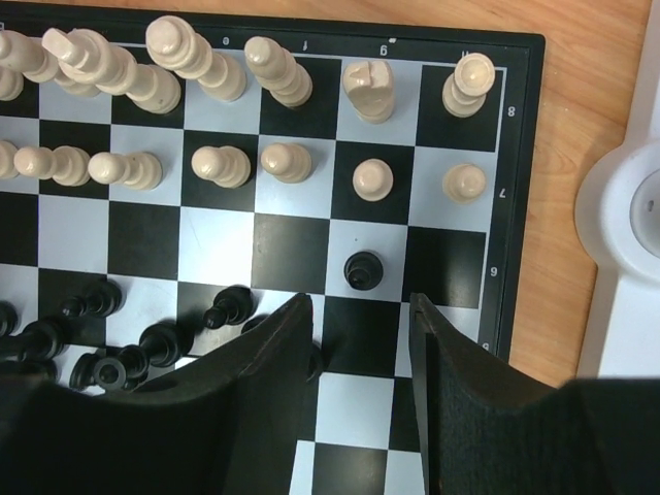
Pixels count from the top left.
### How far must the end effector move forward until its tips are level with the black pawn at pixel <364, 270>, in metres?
0.024

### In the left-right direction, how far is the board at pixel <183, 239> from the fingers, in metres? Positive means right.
-0.076

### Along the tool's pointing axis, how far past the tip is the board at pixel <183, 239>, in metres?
0.040

